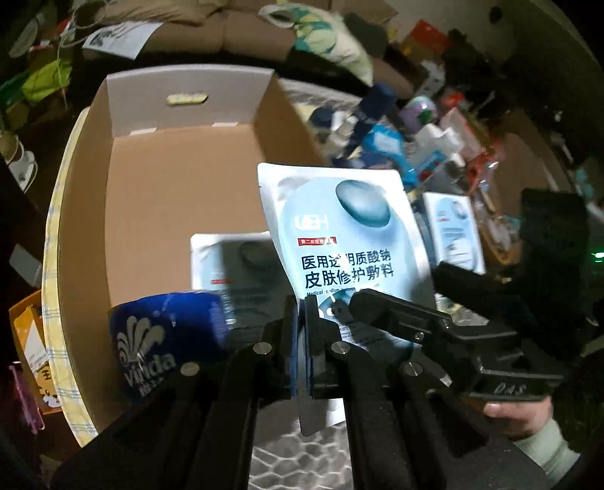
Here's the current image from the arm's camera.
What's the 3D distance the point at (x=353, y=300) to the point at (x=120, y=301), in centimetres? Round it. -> 23 cm
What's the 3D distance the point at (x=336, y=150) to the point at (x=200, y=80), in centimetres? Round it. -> 23 cm
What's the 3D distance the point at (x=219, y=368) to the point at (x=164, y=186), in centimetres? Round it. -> 27 cm
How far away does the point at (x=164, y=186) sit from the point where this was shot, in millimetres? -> 259 mm
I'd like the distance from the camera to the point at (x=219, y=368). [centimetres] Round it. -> 7 cm
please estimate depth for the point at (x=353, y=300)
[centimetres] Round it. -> 13 cm
